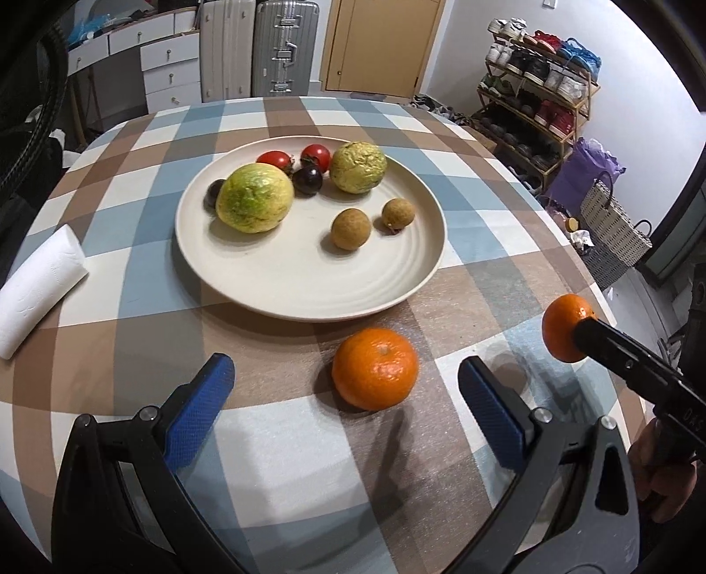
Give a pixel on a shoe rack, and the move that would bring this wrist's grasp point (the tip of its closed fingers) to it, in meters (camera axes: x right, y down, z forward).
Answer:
[538, 106], offset (1.168, -1.071, 0.947)

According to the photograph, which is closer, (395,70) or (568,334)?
(568,334)

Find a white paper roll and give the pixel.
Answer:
(38, 289)

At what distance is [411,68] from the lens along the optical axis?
2.03 meters

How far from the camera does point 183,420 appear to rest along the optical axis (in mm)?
65

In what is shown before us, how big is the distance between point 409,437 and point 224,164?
275 millimetres

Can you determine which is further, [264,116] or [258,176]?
[264,116]

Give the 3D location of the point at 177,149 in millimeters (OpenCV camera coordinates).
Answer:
(-231, -176, 289)

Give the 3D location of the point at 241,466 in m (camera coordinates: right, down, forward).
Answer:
(-0.058, 0.105, 0.116)

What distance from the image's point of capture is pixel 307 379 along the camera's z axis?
0.15 metres

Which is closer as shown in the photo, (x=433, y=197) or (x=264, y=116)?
(x=433, y=197)

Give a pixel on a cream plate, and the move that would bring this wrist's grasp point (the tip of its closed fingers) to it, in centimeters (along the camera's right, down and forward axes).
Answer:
(309,283), offset (-2.6, -3.1, 6.3)

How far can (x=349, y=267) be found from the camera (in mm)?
207

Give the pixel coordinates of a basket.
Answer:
(613, 230)

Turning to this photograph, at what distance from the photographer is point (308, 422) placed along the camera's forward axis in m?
0.14

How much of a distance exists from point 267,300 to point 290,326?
0.02 m

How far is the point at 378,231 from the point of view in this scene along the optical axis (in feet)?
0.77

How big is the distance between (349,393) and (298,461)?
5.2 centimetres

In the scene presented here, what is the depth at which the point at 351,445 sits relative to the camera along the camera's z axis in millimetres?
135

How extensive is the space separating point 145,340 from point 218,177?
0.527 feet

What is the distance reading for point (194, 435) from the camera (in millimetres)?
69
